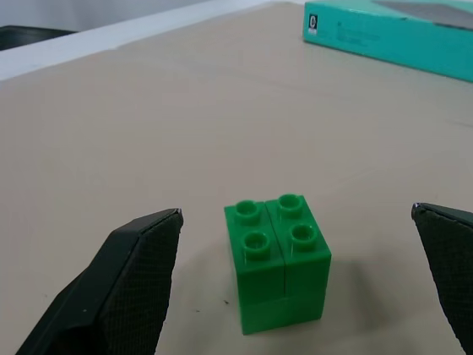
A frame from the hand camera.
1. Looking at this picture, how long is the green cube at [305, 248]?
Around 4 cm.
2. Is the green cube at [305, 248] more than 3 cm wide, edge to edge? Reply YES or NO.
NO.
